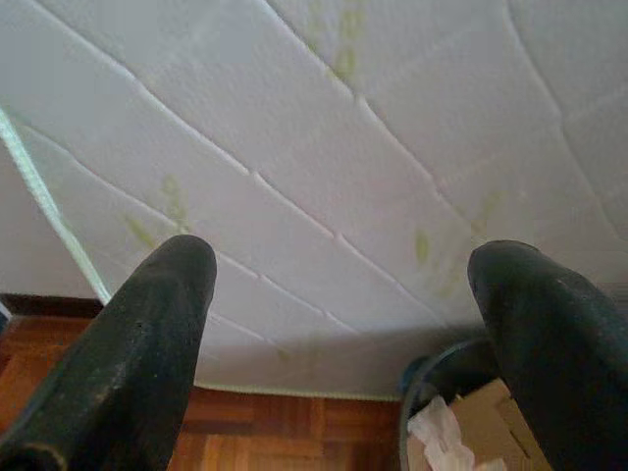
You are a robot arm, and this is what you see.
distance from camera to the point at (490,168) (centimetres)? Its depth is about 31 centimetres.
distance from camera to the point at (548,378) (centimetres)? Its depth is about 7 centimetres.
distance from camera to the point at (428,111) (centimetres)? Its depth is about 27 centimetres.
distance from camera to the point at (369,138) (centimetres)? Its depth is about 29 centimetres.
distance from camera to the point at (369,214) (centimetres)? Its depth is about 35 centimetres.
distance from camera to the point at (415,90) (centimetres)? Its depth is about 26 centimetres.
